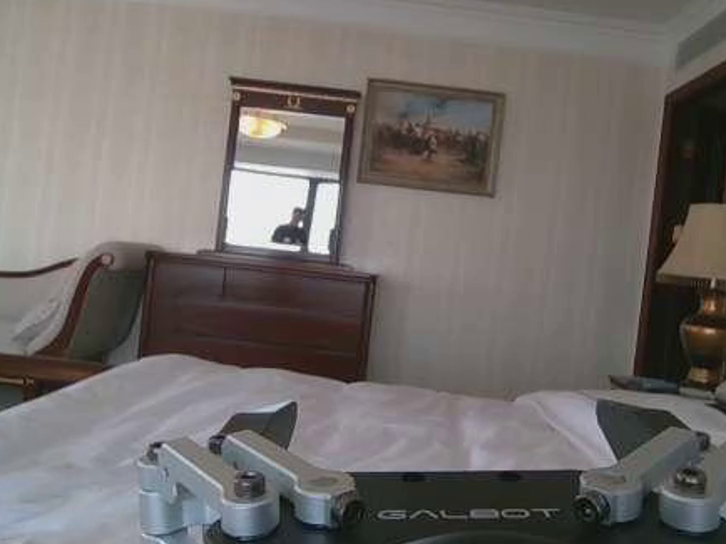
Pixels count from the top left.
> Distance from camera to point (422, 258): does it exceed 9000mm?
no
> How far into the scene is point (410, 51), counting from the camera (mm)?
3637mm
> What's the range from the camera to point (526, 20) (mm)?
3611mm
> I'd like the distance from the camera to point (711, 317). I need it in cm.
237.6cm
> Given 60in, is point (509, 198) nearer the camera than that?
no
